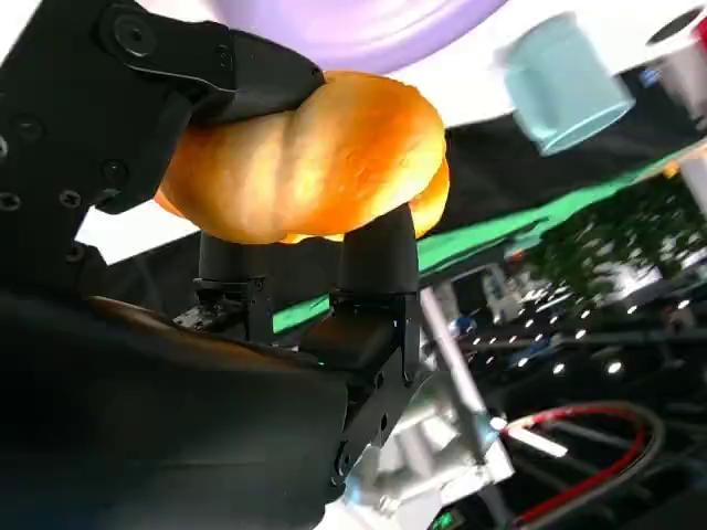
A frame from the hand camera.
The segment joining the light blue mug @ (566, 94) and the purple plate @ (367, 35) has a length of 19.2 centimeters.
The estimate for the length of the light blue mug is 11.3 centimeters.
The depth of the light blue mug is 35.9 centimeters.
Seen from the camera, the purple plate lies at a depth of 26.8 centimeters.
